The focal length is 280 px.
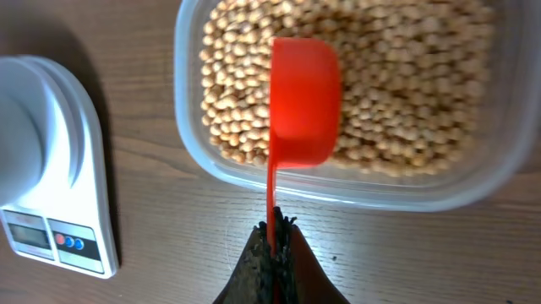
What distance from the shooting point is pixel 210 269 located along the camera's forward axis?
252mm

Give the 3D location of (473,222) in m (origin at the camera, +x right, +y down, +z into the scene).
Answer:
(0.134, 0.047, 0.177)

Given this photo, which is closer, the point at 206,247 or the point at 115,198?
the point at 206,247

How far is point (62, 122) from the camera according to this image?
9.18 inches

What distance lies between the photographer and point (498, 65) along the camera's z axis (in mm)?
115

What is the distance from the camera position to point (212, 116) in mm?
158

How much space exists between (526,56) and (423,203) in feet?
0.23

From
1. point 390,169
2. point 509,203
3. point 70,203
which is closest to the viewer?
point 390,169

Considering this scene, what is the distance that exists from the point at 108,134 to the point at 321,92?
241 mm

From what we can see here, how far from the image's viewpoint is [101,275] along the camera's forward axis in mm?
280

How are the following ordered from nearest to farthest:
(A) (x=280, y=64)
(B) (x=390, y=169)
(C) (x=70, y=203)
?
(A) (x=280, y=64) → (B) (x=390, y=169) → (C) (x=70, y=203)

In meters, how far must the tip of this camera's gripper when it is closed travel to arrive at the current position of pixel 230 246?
0.16

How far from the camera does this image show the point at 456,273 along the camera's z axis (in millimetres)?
185

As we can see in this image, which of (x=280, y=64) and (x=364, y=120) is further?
(x=364, y=120)

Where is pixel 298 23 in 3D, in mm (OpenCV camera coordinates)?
(16, -67, 143)

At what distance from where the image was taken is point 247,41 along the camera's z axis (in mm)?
150

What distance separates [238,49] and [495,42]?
0.388ft

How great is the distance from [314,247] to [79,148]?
22.3 centimetres

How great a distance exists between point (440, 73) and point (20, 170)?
1.002ft

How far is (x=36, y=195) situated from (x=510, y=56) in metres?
0.36

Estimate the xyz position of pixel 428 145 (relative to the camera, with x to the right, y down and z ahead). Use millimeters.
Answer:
(77, -2, 132)

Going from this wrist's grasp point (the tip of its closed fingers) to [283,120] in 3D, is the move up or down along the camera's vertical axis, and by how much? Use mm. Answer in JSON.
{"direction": "up", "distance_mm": 46}

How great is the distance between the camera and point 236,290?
0.201ft

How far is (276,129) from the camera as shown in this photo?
0.10m

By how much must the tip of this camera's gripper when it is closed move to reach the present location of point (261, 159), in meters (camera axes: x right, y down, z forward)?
(-0.003, -0.030, 0.057)

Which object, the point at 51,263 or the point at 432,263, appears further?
the point at 51,263

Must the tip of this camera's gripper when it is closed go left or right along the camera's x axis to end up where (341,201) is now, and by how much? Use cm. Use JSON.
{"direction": "right", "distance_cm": 3.7}
